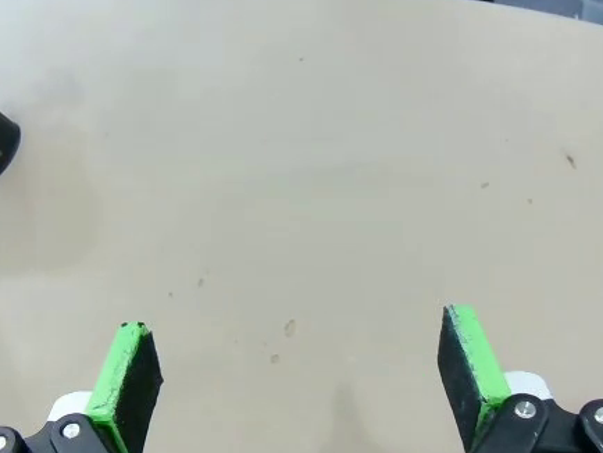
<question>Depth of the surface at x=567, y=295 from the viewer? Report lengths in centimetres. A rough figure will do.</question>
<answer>About 29cm.</answer>
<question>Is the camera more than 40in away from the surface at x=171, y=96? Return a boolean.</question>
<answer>False</answer>
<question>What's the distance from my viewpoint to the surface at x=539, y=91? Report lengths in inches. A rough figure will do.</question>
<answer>About 14in.</answer>
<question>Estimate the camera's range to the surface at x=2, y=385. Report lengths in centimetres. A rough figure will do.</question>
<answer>About 38cm.</answer>
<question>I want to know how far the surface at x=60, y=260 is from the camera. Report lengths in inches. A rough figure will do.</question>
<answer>About 16in.</answer>
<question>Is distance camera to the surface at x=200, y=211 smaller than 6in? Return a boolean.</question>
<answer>False</answer>
